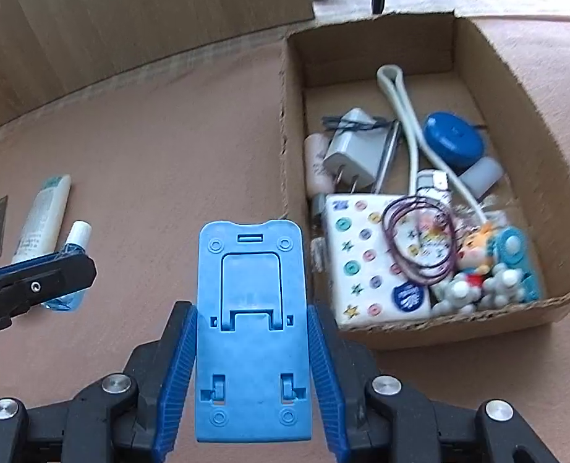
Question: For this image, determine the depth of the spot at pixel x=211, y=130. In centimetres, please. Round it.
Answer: 35 cm

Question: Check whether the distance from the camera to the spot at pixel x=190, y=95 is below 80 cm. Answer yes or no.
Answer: yes

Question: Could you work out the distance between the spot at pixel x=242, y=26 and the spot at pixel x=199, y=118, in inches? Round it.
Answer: 7 in

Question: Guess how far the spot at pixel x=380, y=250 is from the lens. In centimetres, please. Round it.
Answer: 20 cm

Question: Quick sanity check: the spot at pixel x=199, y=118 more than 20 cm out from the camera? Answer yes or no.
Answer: yes

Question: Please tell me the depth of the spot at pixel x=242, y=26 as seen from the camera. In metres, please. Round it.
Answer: 0.44 m

